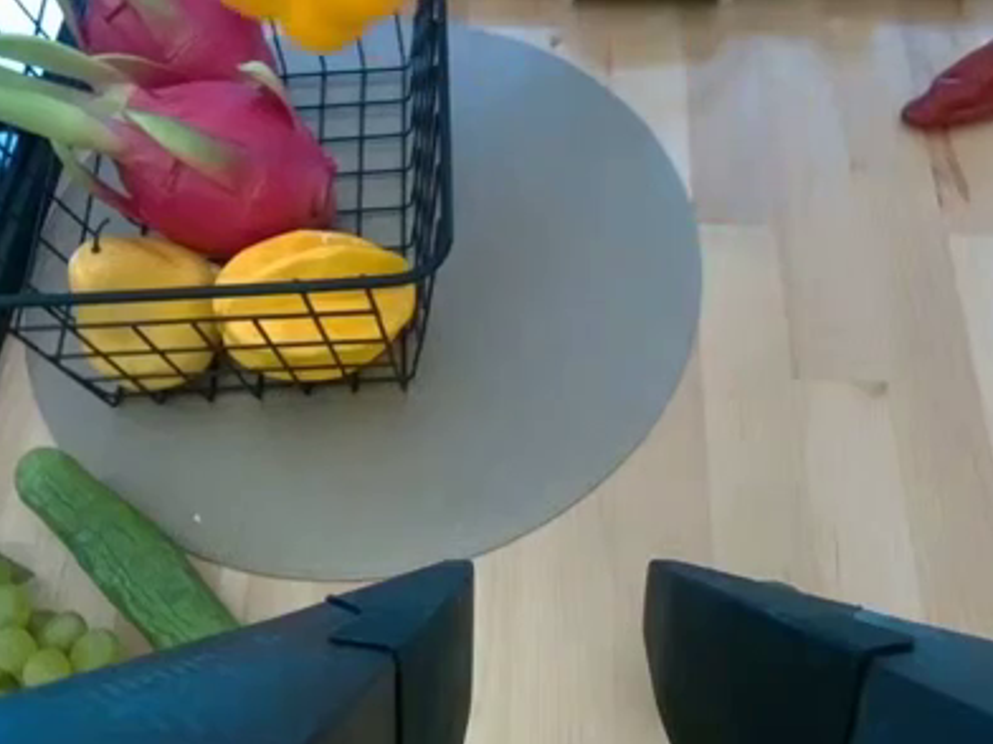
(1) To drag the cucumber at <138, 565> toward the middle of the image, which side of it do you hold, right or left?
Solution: Right
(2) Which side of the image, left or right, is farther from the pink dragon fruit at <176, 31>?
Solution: Right
